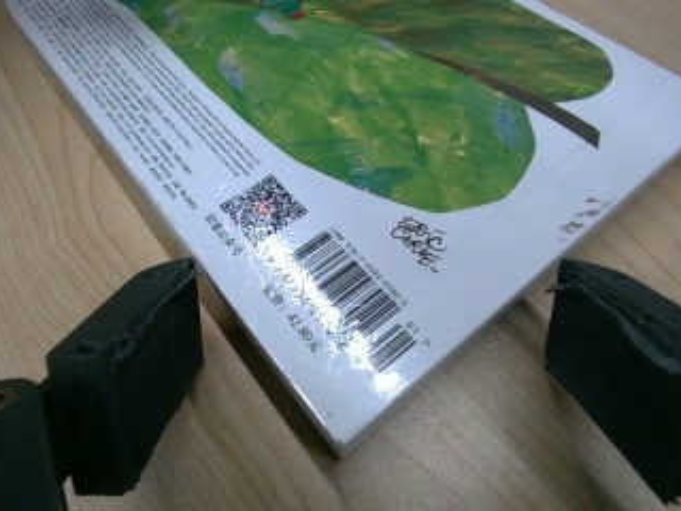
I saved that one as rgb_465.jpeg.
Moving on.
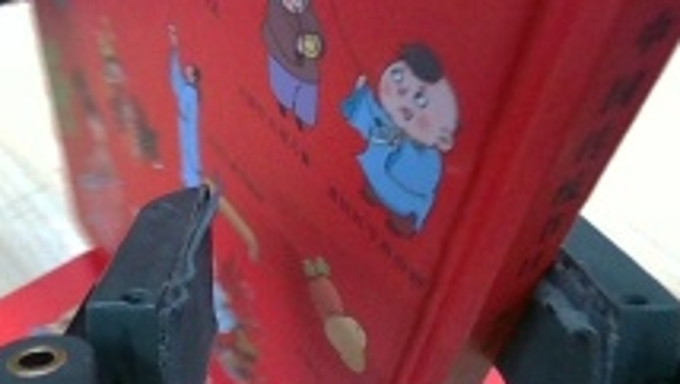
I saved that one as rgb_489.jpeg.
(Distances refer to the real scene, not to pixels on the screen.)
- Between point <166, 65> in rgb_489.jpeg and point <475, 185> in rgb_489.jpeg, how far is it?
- ~8 cm
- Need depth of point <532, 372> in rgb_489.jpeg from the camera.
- About 8 cm from the camera.
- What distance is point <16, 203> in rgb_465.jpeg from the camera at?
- Maybe 12 cm.
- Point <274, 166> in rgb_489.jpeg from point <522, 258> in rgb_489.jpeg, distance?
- Best guess: 4 cm.
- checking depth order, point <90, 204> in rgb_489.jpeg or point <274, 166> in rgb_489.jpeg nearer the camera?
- Should be point <274, 166> in rgb_489.jpeg.
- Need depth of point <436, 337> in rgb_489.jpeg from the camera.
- Roughly 8 cm.
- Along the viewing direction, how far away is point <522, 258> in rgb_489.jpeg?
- Point <522, 258> in rgb_489.jpeg sits about 7 cm away.
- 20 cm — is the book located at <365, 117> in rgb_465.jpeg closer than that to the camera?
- Yes
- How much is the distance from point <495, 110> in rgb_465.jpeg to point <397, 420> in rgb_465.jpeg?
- 7 cm
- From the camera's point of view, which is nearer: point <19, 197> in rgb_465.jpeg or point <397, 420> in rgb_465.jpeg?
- That would be point <397, 420> in rgb_465.jpeg.
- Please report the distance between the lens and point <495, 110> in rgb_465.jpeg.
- Approximately 11 cm.
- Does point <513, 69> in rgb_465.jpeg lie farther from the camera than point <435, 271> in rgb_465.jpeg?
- Yes
